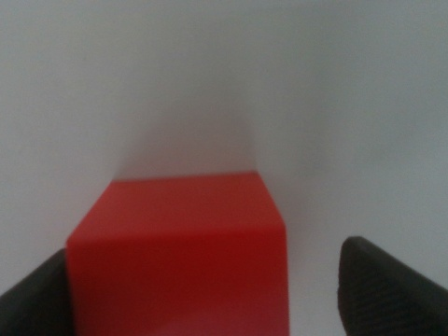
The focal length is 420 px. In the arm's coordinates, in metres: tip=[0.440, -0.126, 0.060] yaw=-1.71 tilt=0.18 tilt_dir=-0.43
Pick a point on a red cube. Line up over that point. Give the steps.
Red cube: pixel (178, 252)
Where the gripper would land: (215, 278)
Error right in the image ≈ -0.009 m
Error up in the image ≈ 0.015 m
Image right, in the arm's axes = (cos(yaw), sin(yaw)) = (cos(-1.71), sin(-1.71)) = (-0.139, -0.990)
Image up, in the arm's axes = (-sin(yaw), cos(yaw)) = (0.990, -0.139)
Move = error right * image right + error up * image up = -0.009 * (-0.139, -0.990) + 0.015 * (0.990, -0.139) = (0.016, 0.007) m
New position = tip + move = (0.440, -0.126) + (0.016, 0.007) = (0.456, -0.119) m
Distance to move = sqrt(0.016^2 + 0.007^2) = 0.017 m
Already lined up (within 0.02 m)? 0.017 < 0.02, so yes
